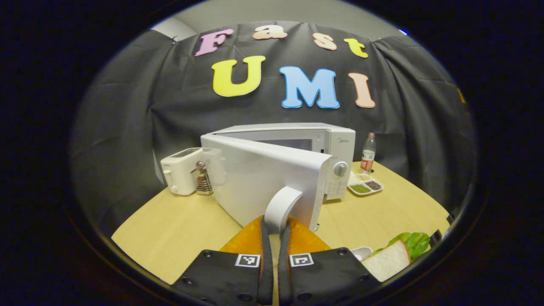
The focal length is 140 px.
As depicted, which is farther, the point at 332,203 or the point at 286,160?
the point at 332,203

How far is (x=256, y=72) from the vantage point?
0.66m

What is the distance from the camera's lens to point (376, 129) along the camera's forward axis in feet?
2.46

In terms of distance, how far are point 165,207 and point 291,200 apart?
21.58 inches

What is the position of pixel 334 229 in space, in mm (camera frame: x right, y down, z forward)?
(169, 232, 295)

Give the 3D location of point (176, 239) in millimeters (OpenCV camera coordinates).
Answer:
(-277, 274, 237)

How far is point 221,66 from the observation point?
630mm

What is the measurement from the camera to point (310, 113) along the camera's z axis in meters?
0.76

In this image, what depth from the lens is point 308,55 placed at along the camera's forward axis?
63.1cm

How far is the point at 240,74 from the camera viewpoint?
0.67 meters

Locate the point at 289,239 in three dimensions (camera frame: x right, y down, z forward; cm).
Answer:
(1.3, 7.7, 8.9)

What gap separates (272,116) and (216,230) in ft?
2.27

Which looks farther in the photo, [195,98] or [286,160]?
[195,98]

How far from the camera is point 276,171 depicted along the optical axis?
146 millimetres

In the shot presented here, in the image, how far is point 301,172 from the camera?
122mm

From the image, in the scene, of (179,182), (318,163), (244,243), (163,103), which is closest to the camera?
(244,243)

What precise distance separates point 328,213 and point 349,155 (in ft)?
0.70

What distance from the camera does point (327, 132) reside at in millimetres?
340

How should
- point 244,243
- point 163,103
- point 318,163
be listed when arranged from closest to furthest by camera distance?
1. point 244,243
2. point 318,163
3. point 163,103

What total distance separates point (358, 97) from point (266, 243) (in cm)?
100.5

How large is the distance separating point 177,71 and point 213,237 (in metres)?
1.11

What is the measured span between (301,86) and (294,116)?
21.9 centimetres

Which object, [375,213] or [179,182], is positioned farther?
[179,182]
